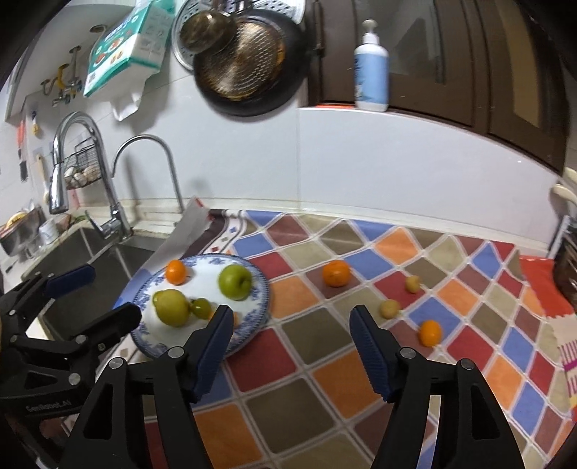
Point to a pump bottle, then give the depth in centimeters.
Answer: [371, 69], 26.8 centimetres
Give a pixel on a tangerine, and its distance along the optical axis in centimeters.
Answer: [336, 273], 30.9 centimetres
